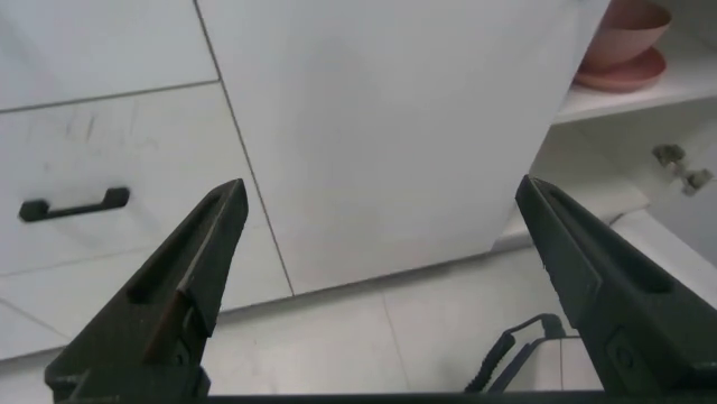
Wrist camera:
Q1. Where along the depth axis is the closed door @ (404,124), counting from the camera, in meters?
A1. 0.414 meters

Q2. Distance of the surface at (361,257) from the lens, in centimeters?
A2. 61.6 centimeters

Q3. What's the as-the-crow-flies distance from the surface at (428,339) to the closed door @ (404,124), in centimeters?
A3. 46.7 centimeters

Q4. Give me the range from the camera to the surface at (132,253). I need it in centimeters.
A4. 47.2 centimeters

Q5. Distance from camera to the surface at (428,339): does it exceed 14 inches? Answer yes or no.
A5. yes

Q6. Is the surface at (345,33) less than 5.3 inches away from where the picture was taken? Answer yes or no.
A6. no

